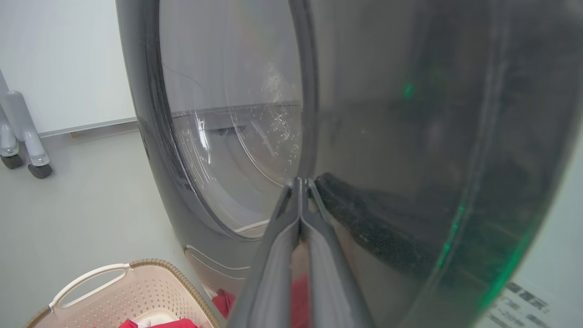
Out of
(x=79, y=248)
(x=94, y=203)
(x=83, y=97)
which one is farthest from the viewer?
(x=83, y=97)

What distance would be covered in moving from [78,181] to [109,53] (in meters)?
0.456

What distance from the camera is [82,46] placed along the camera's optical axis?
0.703 metres

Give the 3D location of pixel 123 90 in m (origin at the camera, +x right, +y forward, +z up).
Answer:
(-0.658, 0.858, 0.286)

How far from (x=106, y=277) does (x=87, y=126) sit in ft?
2.466

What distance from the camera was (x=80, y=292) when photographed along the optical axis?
1.097 feet

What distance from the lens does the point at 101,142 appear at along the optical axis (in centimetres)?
92.3

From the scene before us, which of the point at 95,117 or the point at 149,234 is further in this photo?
the point at 95,117

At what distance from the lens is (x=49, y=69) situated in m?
0.673

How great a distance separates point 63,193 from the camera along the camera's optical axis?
0.657 metres

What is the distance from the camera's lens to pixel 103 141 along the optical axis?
0.927 metres

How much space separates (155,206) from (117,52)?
0.588 m

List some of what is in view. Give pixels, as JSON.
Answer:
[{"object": "glass bowl", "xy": [237, 150]}]

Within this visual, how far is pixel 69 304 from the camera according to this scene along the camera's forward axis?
323 mm

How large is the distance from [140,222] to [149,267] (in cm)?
29.7

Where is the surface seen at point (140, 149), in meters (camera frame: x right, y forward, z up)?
(-0.629, 0.921, 0.060)

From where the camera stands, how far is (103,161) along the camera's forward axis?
2.674 ft

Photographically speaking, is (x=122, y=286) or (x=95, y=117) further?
(x=95, y=117)
